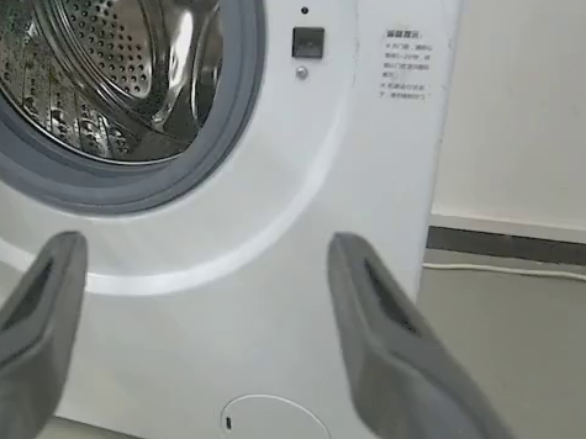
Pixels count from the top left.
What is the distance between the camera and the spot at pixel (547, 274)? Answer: roughly 41.1 inches
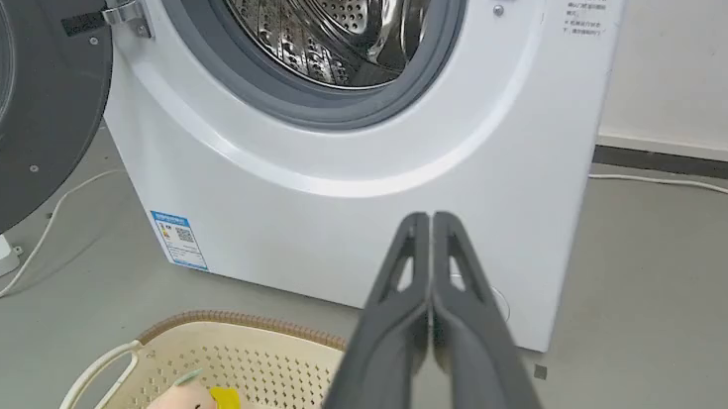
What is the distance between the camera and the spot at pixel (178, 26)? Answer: roughly 22.0 inches
